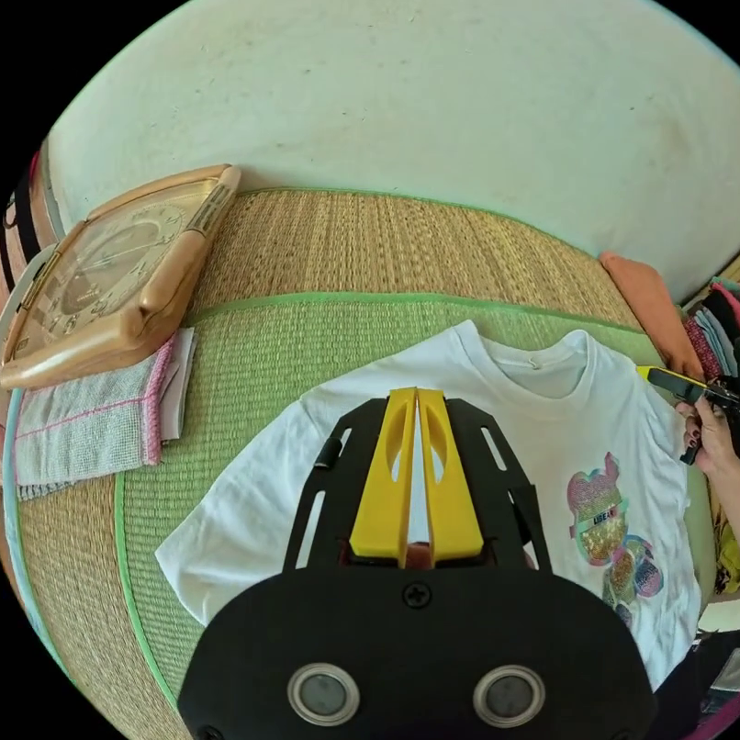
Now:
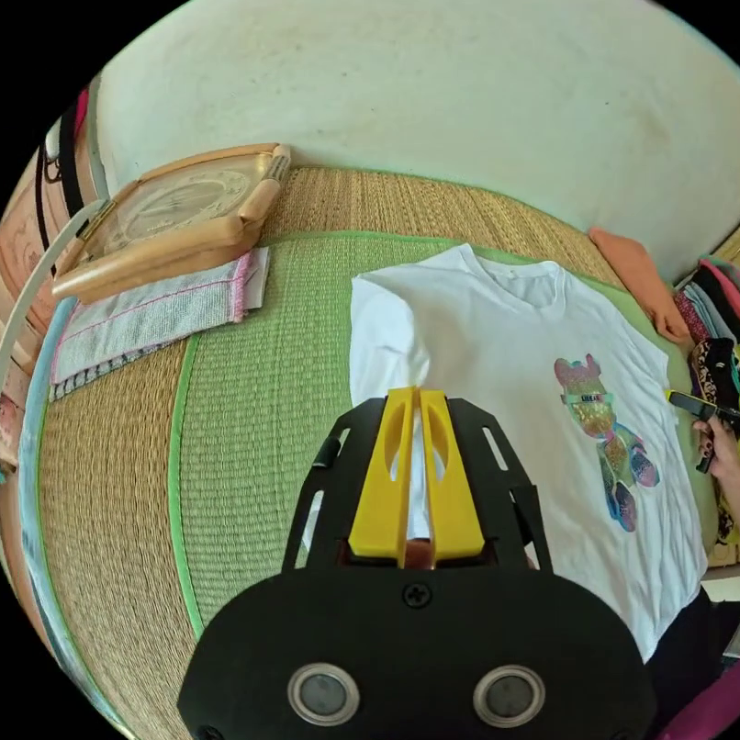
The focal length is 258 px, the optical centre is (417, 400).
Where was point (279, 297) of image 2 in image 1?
[203, 415]
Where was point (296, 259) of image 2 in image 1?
[226, 347]
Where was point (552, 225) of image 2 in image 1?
[564, 254]
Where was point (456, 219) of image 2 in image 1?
[449, 259]
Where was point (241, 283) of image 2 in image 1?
[154, 404]
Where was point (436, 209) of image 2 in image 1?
[424, 245]
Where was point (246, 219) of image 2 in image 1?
[147, 310]
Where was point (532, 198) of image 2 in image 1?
[542, 221]
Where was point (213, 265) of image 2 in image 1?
[131, 363]
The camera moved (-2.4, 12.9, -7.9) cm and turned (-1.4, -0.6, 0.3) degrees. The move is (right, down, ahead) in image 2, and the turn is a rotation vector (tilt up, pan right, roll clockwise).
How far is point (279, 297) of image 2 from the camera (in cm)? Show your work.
In image 1: (203, 415)
Lens distortion: too large to triangulate
Estimated depth ≈ 26.0 cm
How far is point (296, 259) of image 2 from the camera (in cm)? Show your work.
In image 1: (226, 347)
Lens distortion: too large to triangulate
Estimated depth ≈ 28.5 cm
